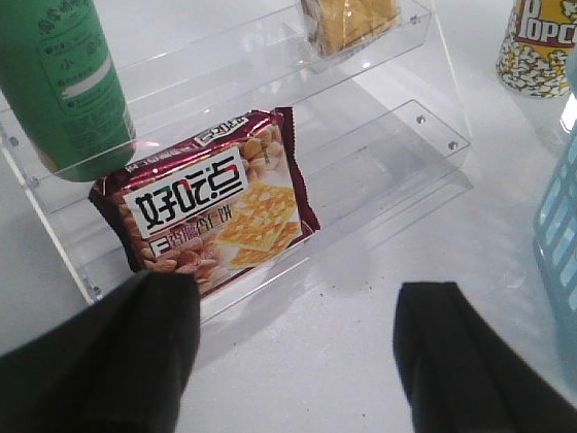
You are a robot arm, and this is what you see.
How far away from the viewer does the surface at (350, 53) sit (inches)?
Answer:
It's 16.3 in away.
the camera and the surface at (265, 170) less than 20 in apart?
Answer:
Yes
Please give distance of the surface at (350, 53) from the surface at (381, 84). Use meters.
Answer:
About 0.165 m.
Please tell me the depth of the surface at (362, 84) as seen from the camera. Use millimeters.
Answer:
Approximately 570 mm.
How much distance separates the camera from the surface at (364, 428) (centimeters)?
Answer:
Roughly 34.9 cm from the viewpoint.
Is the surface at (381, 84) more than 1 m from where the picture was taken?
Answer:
No
